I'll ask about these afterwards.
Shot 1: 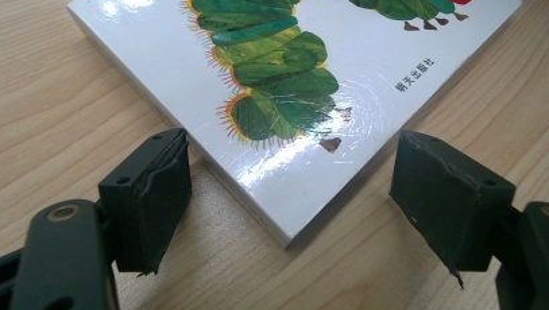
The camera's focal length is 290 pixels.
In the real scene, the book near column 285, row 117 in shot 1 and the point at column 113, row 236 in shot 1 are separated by 6.0 cm, point to point.
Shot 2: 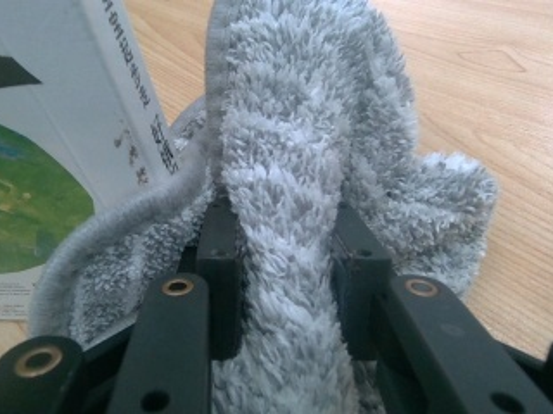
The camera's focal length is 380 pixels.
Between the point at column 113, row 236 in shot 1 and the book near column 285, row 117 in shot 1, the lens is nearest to the point at column 113, row 236 in shot 1.
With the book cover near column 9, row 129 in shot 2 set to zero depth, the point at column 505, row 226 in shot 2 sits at 5.9 cm.
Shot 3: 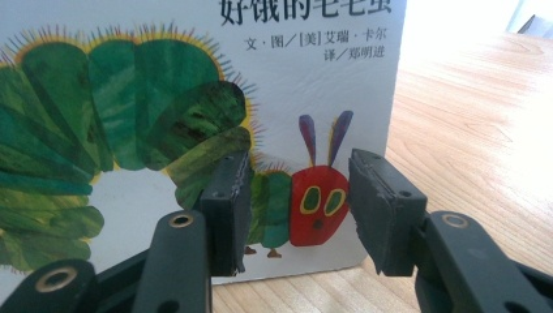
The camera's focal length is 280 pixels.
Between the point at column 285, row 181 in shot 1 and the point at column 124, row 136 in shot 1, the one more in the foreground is the point at column 285, row 181 in shot 1.
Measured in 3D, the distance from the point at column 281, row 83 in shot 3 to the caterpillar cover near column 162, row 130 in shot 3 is 3.9 cm.
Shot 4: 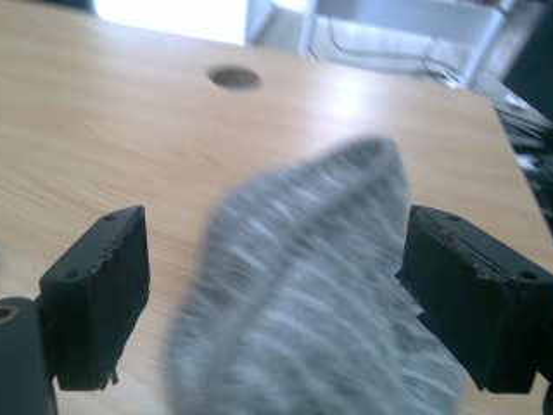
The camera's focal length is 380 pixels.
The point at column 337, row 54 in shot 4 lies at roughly 181.6 cm from the camera.
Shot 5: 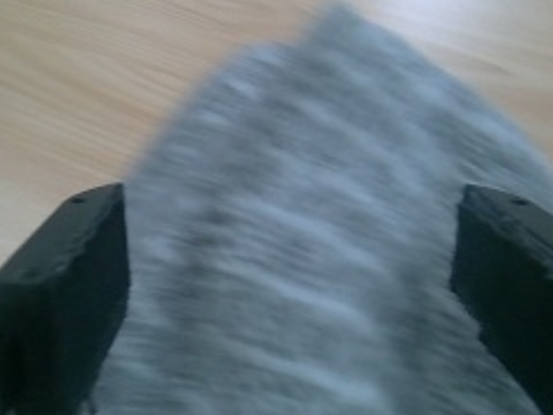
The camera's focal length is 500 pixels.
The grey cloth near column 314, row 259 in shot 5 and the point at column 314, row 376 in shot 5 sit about 3.5 cm from each other.
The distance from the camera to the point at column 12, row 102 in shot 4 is 27.1 cm.
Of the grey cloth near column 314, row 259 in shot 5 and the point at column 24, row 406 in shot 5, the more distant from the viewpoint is the grey cloth near column 314, row 259 in shot 5.
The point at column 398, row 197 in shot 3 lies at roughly 7.1 cm from the camera.
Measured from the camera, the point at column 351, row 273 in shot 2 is 7.5 cm away.
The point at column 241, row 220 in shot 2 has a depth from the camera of 8.5 cm.
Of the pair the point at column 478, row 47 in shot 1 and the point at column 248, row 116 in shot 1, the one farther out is the point at column 478, row 47 in shot 1.
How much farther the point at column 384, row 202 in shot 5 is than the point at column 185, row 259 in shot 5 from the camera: 2.7 cm.
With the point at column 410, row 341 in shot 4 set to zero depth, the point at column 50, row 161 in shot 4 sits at 5.6 cm.
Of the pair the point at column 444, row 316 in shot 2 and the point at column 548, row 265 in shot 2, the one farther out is the point at column 548, row 265 in shot 2.
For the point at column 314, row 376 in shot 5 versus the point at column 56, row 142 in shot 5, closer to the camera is the point at column 314, row 376 in shot 5.
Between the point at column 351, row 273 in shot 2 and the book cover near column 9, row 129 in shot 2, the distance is 8.0 cm.
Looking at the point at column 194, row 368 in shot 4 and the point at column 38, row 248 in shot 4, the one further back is the point at column 38, row 248 in shot 4.
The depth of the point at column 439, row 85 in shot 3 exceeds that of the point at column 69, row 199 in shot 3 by 16.8 cm.
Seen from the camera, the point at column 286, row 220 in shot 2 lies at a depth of 8.3 cm.
